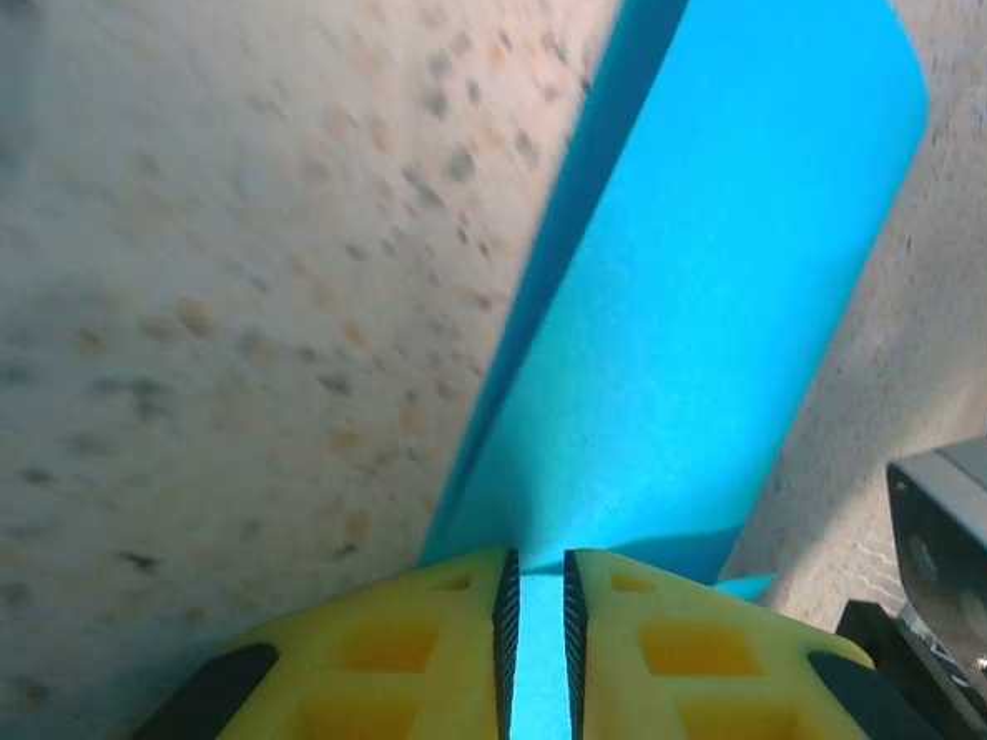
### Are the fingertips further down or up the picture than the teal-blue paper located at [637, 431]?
down

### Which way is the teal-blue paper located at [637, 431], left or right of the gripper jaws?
right

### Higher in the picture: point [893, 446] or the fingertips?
point [893, 446]

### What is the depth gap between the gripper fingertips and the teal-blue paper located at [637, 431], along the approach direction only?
roughly 1.0 in

